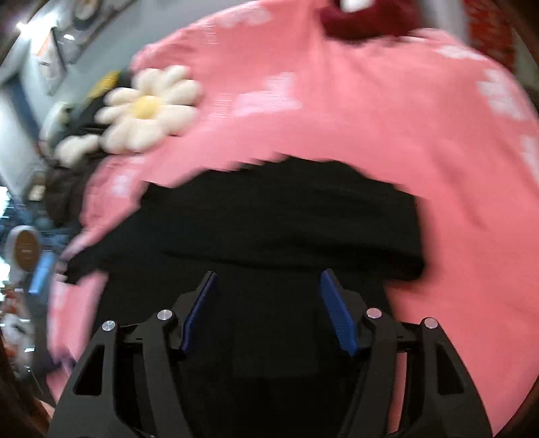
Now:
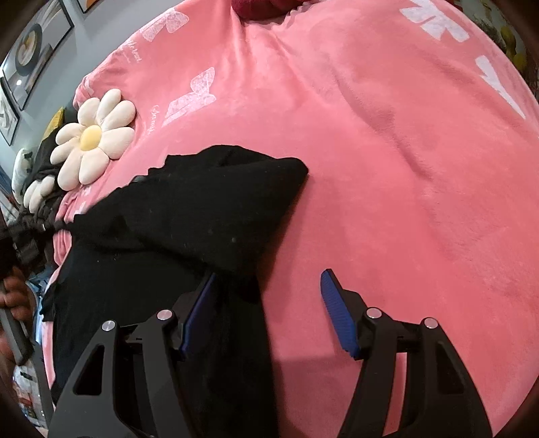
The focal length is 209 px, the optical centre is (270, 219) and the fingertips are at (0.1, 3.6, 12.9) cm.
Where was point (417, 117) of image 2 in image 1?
[480, 181]
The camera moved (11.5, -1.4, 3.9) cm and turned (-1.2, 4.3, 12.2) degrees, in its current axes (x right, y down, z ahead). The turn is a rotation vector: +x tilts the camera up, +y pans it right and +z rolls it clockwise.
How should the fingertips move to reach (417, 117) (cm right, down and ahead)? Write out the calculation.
Match in image 1: (480, 181)
Lens distortion: too large to triangulate
Depth by eye ~ 16.0 cm
Right of the camera ~ 15.6 cm
Down from the camera ~ -10.8 cm
Offset = (right, down, depth) - fingertips = (15.6, -10.8, 16.0) - (0.1, 3.6, 12.9) = (15.5, -14.4, 3.1) cm
Between the fingers? no
